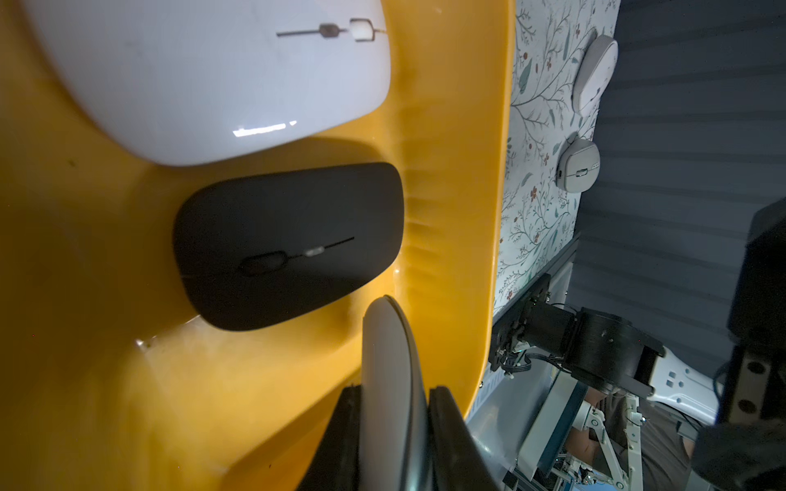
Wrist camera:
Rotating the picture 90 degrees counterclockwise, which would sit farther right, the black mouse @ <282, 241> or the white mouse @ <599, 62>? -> The black mouse
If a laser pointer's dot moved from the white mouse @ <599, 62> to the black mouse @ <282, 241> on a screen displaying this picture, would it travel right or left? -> Left
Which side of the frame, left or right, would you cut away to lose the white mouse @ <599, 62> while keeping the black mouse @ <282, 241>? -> Right
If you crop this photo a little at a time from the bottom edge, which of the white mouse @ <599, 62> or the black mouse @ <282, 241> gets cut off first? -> The black mouse
